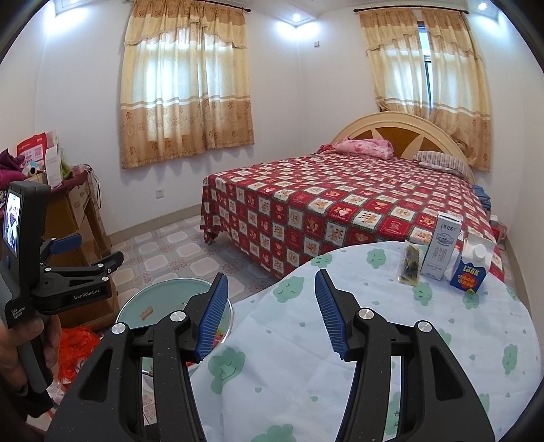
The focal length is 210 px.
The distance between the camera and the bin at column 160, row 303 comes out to 381 mm.
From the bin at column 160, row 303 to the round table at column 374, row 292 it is 423 mm.
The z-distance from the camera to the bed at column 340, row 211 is 689 mm.
